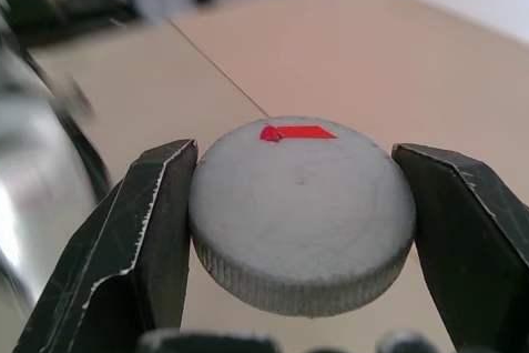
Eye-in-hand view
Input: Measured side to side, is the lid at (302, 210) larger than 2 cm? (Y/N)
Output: Y
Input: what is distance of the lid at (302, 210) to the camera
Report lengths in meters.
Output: Somewhere near 0.084 m.
